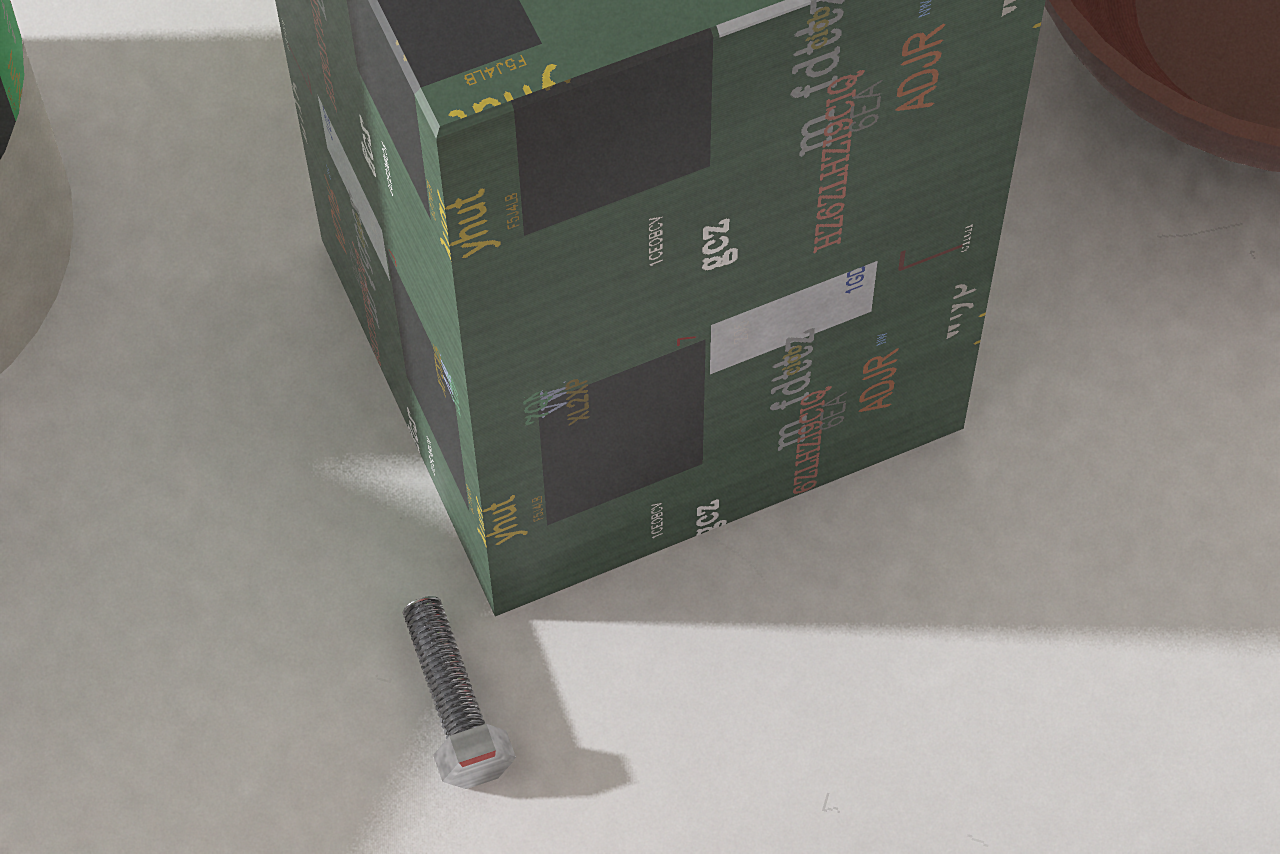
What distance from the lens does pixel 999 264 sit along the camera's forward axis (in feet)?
1.459

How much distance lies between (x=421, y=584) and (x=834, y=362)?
0.071m

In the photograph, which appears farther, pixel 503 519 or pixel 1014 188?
pixel 1014 188

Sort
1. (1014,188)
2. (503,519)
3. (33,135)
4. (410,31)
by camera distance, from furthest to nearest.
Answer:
(1014,188), (33,135), (503,519), (410,31)

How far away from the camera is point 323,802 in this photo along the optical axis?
0.403 metres

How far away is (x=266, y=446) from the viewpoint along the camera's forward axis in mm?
431

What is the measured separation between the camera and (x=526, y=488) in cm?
38.6

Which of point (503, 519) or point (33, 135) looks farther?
point (33, 135)

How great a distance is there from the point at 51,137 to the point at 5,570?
0.220 feet

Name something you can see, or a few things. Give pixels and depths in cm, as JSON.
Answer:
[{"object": "bolt", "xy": [455, 702], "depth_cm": 40.3}]

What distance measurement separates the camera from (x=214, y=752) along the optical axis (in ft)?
1.335

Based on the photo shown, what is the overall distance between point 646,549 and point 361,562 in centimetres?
4.2

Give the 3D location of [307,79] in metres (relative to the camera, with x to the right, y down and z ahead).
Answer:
(-0.045, -0.047, 0.392)

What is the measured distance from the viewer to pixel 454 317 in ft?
1.130

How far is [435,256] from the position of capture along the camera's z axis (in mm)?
341

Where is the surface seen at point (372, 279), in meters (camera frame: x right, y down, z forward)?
(-0.038, -0.021, 0.405)

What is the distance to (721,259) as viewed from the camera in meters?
0.357

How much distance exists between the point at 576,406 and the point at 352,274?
0.217 feet
